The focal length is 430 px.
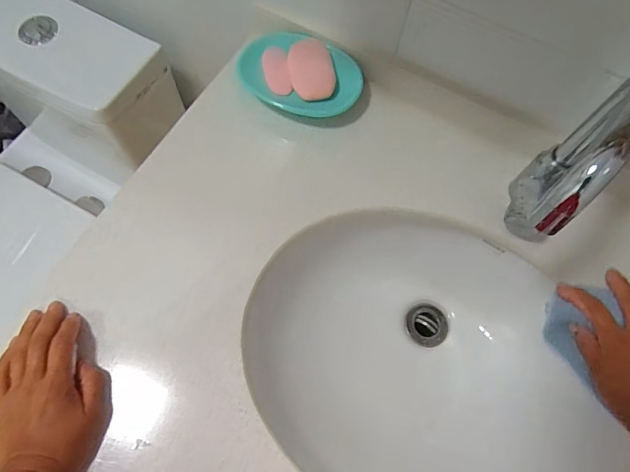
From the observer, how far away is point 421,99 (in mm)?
531

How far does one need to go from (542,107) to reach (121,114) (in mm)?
597

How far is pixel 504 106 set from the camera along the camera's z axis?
1.691 ft

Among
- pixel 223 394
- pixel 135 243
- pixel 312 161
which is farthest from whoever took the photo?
pixel 312 161

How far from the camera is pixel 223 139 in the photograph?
0.52 meters

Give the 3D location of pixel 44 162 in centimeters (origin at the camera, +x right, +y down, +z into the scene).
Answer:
(-61.9, -16.8, 98.7)

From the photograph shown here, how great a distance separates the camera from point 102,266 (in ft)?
1.48

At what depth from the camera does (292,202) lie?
50.3 cm

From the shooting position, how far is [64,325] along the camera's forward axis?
16.05 inches

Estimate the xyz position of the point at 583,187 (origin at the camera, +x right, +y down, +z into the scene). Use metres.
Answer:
(0.168, -0.031, 0.271)

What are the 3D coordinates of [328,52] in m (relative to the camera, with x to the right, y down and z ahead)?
(0.017, -0.228, 0.533)

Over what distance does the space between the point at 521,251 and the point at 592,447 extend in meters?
0.22

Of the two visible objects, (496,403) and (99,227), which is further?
(496,403)

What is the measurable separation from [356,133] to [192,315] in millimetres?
290

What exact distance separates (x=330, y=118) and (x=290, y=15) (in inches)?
6.09

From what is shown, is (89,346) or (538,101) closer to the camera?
(89,346)

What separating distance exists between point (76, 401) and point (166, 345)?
0.09 meters

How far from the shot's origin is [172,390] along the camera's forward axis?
0.41 metres

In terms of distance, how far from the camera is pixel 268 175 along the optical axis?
0.51 m

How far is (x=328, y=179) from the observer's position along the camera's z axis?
0.52 m

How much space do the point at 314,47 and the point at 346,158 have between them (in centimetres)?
14.4

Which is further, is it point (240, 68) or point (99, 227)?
point (240, 68)

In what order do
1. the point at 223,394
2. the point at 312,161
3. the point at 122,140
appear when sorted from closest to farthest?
the point at 223,394, the point at 312,161, the point at 122,140
